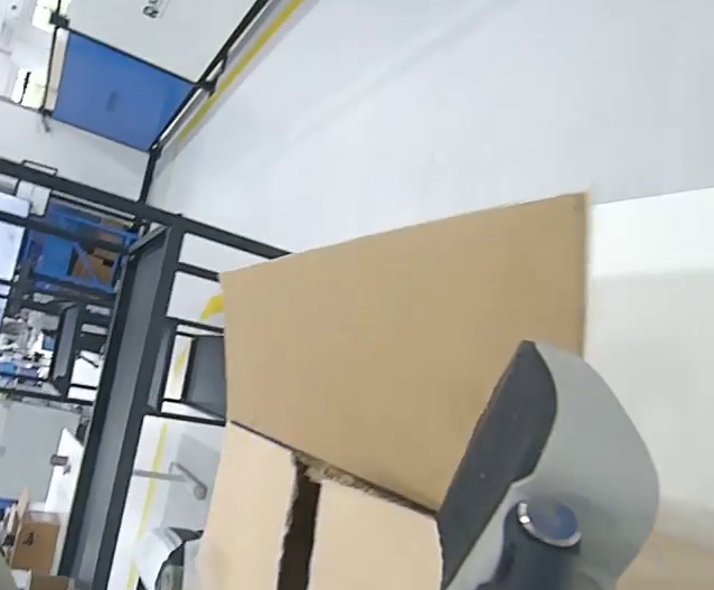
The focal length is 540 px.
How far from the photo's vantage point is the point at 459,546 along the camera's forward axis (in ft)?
0.29

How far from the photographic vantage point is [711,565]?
0.24m

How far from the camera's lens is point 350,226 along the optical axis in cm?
188.9

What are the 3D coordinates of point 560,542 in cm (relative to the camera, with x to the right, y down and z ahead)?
(2.6, 3.3, 7.5)

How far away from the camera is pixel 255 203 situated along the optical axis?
2.61 metres

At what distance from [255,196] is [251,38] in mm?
1244

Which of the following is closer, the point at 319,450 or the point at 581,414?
the point at 581,414

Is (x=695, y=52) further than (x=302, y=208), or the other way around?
(x=302, y=208)

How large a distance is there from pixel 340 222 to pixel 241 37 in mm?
2078

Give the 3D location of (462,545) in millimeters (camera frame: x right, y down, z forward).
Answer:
(16, 40, 87)

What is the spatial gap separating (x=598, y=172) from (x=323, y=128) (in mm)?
1263

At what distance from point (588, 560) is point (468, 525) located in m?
0.02

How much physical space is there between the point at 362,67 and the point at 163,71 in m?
2.16

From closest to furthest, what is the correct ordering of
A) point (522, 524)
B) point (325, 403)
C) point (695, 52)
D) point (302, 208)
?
point (522, 524), point (325, 403), point (695, 52), point (302, 208)

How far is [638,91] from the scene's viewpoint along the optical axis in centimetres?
116.4

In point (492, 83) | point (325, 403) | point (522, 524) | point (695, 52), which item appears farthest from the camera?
point (492, 83)

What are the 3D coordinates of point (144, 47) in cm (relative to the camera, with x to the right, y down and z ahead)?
(-137.9, -160.1, 342.3)

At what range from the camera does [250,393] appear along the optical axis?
39.0cm

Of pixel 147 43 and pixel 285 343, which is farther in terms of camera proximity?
pixel 147 43

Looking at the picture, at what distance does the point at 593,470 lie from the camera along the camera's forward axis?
0.08 metres

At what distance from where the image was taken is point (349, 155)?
6.579 feet

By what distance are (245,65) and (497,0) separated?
203.8 centimetres

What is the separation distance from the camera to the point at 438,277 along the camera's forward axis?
226 mm
